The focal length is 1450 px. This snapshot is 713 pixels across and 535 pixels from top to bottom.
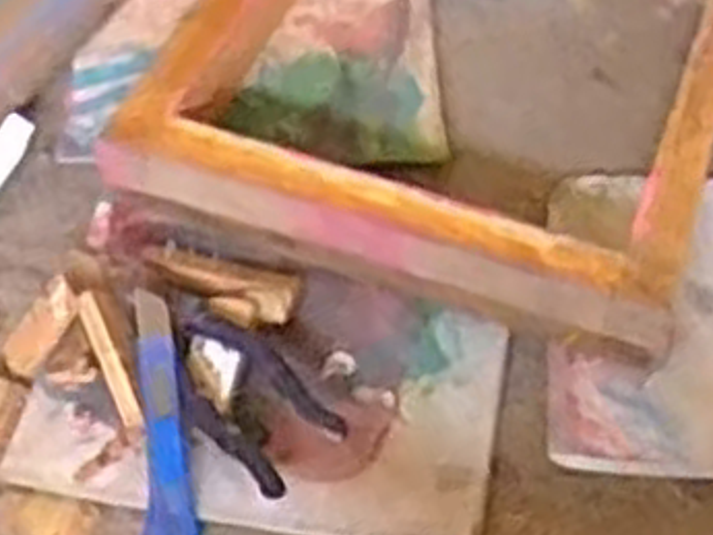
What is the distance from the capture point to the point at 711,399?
864mm

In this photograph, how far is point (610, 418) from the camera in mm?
852

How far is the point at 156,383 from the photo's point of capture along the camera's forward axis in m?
0.825

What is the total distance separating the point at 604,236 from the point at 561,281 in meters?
0.116

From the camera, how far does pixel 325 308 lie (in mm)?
915

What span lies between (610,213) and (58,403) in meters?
0.364

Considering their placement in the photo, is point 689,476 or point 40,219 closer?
point 689,476

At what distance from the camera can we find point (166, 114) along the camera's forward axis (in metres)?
0.880

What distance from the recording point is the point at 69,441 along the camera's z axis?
83.1 centimetres

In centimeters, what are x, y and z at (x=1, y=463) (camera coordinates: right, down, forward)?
(-19.8, 11.0, 82.8)

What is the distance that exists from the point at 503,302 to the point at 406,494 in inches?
5.00

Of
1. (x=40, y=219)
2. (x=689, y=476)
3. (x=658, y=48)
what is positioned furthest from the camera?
(x=658, y=48)

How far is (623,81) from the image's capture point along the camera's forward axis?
3.401 feet

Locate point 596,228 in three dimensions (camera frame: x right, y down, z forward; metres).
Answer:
(0.156, -0.026, 0.935)

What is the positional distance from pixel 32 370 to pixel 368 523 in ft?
0.711

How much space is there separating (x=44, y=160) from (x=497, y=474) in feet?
1.192

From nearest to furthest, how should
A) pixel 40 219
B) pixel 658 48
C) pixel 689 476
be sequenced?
pixel 689 476 < pixel 40 219 < pixel 658 48

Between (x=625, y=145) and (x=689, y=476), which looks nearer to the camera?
(x=689, y=476)

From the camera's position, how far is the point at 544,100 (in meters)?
1.020

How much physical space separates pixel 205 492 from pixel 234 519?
0.023 metres

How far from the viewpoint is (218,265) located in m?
0.875

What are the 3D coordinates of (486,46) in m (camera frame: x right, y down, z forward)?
(0.096, -0.163, 1.058)

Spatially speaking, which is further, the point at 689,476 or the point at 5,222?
the point at 5,222
